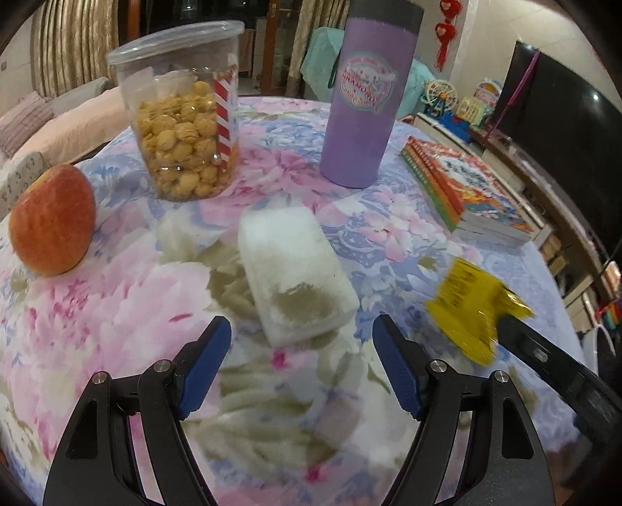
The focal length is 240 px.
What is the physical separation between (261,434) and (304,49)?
8.103ft

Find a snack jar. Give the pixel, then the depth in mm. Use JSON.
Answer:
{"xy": [183, 129], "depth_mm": 142}

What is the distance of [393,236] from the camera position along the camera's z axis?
0.19 meters

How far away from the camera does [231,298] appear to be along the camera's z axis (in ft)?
0.46

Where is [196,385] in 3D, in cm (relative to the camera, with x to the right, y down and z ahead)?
(-3.6, 4.6, 7.0)

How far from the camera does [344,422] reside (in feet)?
0.32

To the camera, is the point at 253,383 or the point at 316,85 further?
the point at 316,85

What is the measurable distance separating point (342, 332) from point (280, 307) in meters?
0.04

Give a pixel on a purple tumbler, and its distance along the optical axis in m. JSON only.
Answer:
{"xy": [366, 105], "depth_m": 0.164}

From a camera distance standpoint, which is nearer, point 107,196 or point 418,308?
point 418,308

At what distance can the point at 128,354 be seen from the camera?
0.10 m

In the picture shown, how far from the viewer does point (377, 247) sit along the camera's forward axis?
18.1cm

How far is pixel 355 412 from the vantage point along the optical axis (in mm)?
102

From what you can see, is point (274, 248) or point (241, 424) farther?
point (274, 248)

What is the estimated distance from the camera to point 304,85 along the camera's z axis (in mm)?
1868

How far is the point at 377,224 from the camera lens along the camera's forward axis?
19.7 centimetres

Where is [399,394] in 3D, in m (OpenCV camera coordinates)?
(0.037, 0.051, 0.072)

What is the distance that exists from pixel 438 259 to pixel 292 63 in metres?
2.40

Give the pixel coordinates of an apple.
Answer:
[53, 222]

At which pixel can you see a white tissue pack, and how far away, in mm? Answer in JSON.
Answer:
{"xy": [292, 273], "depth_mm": 121}

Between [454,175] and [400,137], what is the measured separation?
0.15 meters
